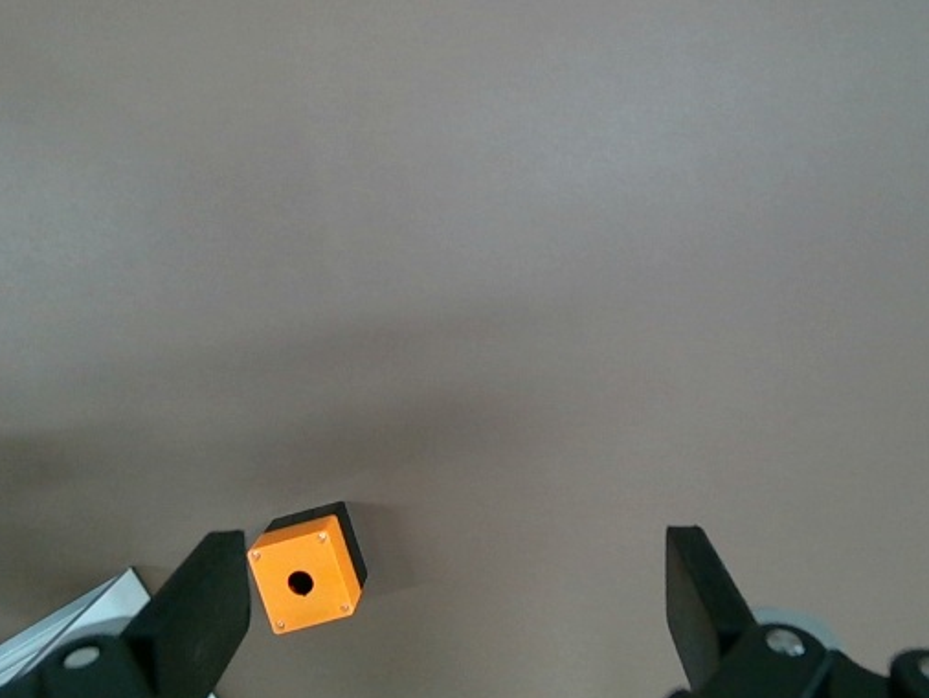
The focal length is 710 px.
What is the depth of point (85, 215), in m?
0.626
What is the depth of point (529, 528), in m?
0.648
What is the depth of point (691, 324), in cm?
62.6
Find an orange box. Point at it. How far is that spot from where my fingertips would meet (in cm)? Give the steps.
Where the fingertips would meet: at (456, 540), depth ≈ 16.4 cm
Orange box: at (305, 562), depth ≈ 59.1 cm
Ahead = object depth - fingertip depth = 59.1 - 16.4 = 42.7 cm
Right of the fingertips ≈ -15.5 cm
Down from the fingertips ≈ 17.5 cm
Distance = √(ahead² + right² + down²) = √(42.7² + (-15.5)² + 17.5²) = 48.7 cm
